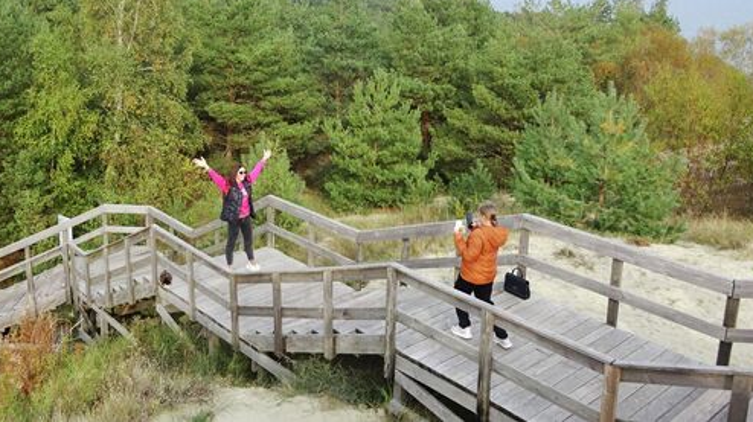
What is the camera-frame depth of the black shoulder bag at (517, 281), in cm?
674.2
